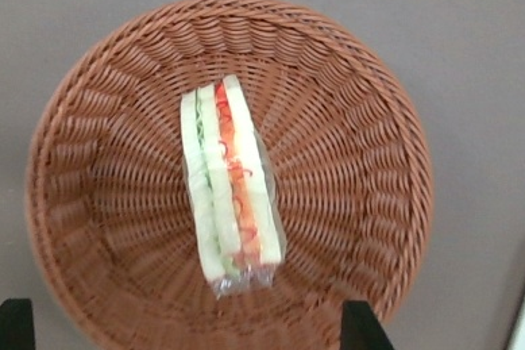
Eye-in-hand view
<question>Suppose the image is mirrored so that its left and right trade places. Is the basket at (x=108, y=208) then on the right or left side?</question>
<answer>right</answer>
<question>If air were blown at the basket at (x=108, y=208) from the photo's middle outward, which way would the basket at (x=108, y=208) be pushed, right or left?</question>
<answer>left</answer>
